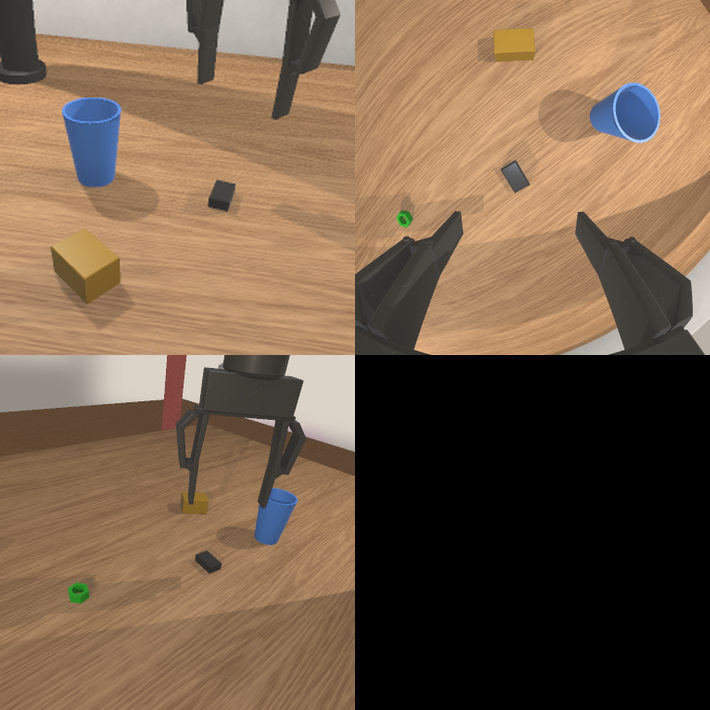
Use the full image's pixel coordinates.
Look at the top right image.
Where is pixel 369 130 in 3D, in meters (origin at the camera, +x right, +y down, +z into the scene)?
(-0.290, -0.084, 0.239)

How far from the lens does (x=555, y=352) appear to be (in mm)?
415

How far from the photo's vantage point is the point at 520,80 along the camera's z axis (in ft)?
0.808

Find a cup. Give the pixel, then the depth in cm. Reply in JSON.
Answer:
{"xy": [629, 113], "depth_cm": 22.9}

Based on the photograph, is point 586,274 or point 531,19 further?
point 586,274

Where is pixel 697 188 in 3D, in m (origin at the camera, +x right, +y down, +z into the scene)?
(0.374, 0.024, 0.312)

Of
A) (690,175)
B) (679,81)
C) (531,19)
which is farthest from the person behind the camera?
(690,175)

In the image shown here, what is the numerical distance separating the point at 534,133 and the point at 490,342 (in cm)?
55.7

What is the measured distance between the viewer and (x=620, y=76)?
0.827ft

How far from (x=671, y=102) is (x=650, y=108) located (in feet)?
0.496

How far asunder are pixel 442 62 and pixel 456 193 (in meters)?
0.209

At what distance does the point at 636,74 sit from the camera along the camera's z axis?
0.827ft

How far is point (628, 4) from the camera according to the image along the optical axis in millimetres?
217

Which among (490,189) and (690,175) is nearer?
(490,189)

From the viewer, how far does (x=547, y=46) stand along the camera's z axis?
235 mm

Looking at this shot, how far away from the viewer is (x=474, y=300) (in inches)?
13.11

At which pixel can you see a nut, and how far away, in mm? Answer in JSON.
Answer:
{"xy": [402, 219], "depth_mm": 275}

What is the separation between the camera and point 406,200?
27.3cm

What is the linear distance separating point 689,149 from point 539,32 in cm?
35.3

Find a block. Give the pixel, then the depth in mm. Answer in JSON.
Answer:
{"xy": [514, 45], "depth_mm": 203}
